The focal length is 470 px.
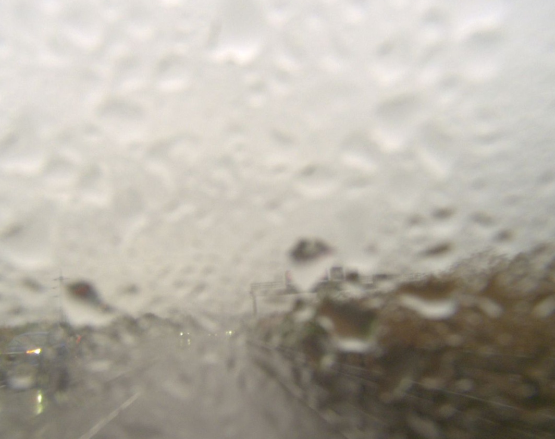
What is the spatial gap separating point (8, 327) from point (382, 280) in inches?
1724

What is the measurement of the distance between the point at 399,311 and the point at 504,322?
4105mm

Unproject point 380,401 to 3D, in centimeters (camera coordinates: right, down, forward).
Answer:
(208, 370, 950)

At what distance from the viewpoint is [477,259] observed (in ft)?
27.0

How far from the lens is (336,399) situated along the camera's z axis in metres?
9.57

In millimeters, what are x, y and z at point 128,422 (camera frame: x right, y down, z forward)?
(-2698, 3589, 7762)

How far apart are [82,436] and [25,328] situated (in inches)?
1703

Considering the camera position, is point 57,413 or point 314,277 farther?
point 314,277

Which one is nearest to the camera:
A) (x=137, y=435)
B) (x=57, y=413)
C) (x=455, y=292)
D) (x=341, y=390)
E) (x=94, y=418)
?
(x=137, y=435)

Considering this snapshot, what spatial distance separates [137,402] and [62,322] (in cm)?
4916

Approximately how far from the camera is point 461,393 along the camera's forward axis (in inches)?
278

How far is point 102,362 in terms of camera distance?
71.4 ft

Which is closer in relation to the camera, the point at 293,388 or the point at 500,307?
the point at 500,307

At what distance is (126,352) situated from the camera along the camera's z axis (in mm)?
29251

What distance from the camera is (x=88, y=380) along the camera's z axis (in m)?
14.6

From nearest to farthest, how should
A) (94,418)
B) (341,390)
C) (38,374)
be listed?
(94,418) < (341,390) < (38,374)

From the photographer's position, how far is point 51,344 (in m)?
17.3

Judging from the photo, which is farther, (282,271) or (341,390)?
(282,271)

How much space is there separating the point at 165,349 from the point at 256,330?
26799mm

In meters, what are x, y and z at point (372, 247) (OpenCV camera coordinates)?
(11.26, 3.86, 61.96)

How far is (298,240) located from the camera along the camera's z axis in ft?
201

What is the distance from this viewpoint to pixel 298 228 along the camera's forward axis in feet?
202

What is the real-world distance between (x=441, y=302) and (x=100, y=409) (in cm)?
697
